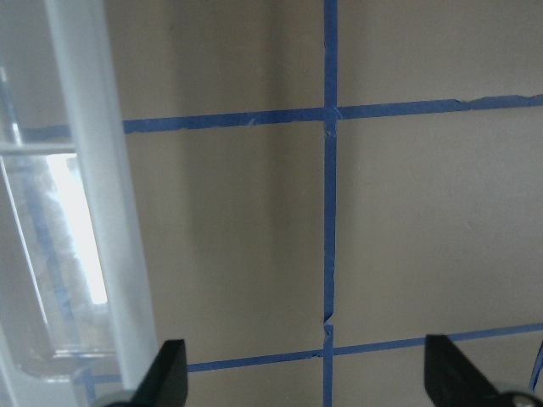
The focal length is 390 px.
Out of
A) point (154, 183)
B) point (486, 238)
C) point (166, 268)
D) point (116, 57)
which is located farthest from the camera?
point (486, 238)

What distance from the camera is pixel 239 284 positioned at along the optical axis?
363 millimetres

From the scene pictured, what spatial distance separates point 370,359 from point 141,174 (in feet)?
0.970

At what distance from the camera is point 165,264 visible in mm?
347

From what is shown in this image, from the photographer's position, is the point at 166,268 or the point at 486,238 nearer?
the point at 166,268

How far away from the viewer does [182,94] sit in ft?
0.969

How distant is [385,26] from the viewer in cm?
29.2

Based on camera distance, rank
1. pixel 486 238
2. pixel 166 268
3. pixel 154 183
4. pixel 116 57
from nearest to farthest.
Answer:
pixel 116 57 → pixel 154 183 → pixel 166 268 → pixel 486 238

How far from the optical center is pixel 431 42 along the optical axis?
0.300m

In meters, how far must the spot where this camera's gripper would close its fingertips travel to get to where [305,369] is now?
0.275

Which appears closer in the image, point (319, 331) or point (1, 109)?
point (1, 109)

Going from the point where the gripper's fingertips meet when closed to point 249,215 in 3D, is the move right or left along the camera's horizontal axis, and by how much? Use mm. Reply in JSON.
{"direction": "left", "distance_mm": 33}

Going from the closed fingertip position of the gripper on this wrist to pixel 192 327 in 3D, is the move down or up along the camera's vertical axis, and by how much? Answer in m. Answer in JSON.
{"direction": "down", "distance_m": 0.061}

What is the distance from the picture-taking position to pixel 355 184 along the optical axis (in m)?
0.337

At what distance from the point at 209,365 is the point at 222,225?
0.155 metres

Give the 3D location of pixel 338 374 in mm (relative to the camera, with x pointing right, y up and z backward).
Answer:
(69, -181, -417)

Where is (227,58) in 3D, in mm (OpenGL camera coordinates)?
(-33, 107, -289)

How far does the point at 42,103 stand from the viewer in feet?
0.942

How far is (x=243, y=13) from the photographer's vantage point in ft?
0.915

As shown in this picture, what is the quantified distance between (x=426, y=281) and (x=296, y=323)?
0.133 metres

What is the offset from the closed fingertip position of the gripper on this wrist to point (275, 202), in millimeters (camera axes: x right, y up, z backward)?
(-10, 59, -176)

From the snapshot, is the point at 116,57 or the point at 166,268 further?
the point at 166,268

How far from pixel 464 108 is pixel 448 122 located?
0.054 feet

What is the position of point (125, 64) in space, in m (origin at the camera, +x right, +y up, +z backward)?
(-0.106, 0.100, -0.283)

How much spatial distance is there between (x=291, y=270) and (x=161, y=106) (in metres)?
0.181

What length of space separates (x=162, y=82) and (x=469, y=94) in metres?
0.241

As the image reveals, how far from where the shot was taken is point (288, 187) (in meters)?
0.332
